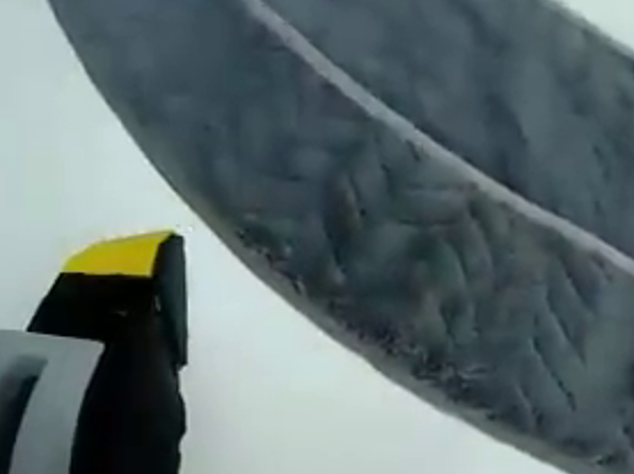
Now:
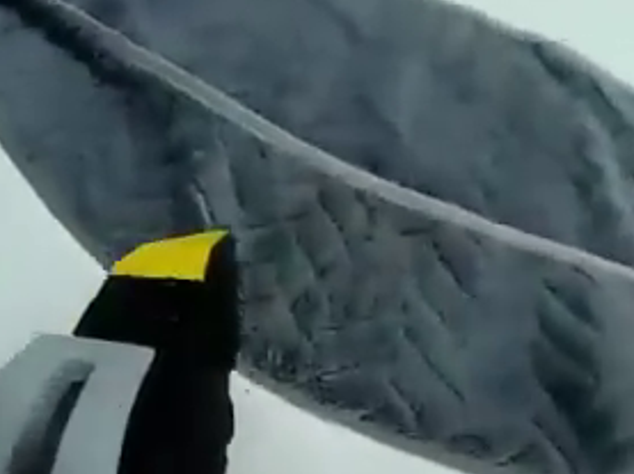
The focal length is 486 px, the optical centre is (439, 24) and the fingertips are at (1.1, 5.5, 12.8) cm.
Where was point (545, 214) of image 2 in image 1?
out of view
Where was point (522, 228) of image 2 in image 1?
[625, 251]
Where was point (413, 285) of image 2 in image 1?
[544, 298]
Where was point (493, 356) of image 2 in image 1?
[601, 371]
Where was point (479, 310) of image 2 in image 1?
[596, 329]
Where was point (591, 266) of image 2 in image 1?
out of view
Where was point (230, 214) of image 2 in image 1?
[380, 209]
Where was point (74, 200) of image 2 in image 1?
[196, 172]
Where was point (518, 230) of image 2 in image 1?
[625, 252]
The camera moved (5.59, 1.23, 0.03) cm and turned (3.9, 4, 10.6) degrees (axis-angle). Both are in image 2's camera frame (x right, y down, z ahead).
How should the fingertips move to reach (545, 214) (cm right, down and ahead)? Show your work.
In image 1: out of view, so can't triangulate
Estimated depth ~ 20.1 cm
Right of the camera ~ 4.7 cm
Down from the camera ~ 8.4 cm
From the fingertips = (right, down, depth) - fingertips = (4.7, 8.4, 20.1) - (1.1, 5.5, 12.8) = (3.6, 2.9, 7.3) cm
Between the fingers? no
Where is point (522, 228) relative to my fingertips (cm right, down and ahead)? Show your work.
In image 1: (625, 251)
Lens distortion: too large to triangulate
Estimated depth ~ 19.1 cm
Right of the camera ~ 3.5 cm
Down from the camera ~ 8.6 cm
From the fingertips = (right, down, depth) - fingertips = (3.5, 8.6, 19.1) - (1.1, 5.5, 12.8) = (2.4, 3.1, 6.3) cm
Between the fingers? no
